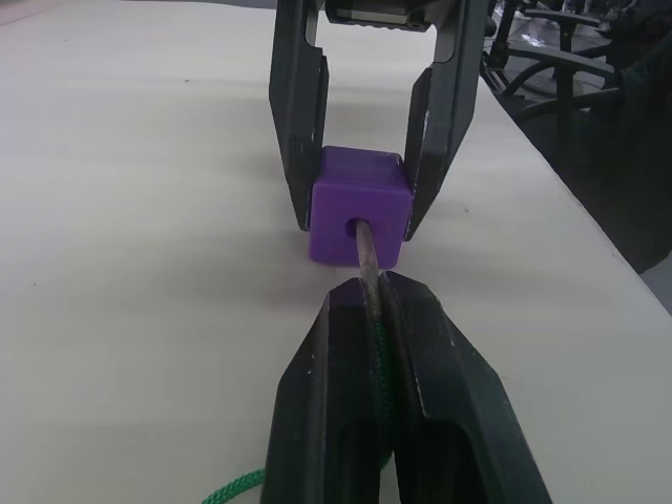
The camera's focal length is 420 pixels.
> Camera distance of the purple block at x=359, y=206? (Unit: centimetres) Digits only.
11.6
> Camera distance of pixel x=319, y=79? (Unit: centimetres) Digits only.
11.7
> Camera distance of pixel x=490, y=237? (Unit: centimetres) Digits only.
15.2
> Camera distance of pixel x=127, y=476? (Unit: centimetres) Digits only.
8.5
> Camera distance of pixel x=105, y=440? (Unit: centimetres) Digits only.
9.0
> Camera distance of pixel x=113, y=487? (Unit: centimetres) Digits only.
8.3
